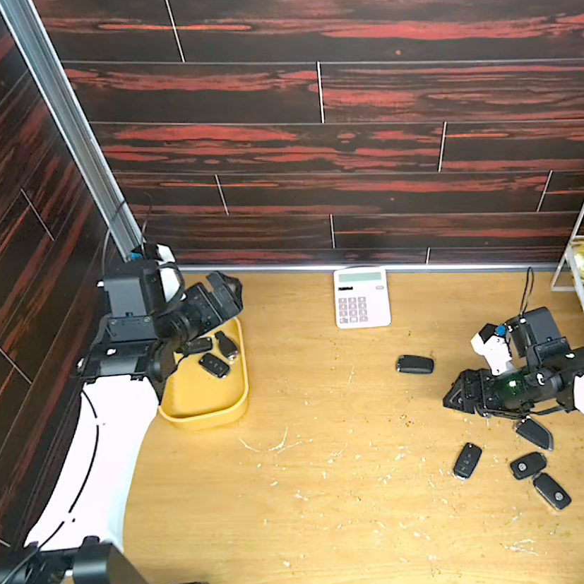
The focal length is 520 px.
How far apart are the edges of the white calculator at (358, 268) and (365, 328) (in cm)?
14.6
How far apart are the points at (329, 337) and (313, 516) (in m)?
0.380
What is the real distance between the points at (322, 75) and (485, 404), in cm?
61.3
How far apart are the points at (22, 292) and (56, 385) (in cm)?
18.4
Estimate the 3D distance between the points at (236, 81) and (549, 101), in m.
0.556
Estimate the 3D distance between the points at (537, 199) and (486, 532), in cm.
68.3
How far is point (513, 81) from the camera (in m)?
0.903
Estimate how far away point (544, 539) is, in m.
0.852
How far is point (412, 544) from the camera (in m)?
0.843
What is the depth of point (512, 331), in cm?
74.4
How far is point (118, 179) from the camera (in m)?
1.066
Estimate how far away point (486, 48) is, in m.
0.849
